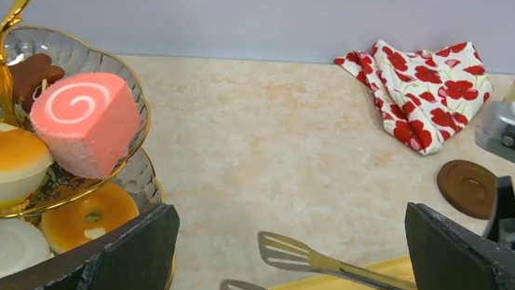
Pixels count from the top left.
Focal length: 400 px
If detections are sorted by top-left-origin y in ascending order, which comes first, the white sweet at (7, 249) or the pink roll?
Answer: the pink roll
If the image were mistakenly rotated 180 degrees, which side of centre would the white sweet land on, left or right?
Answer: right
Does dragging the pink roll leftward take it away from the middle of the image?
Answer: yes
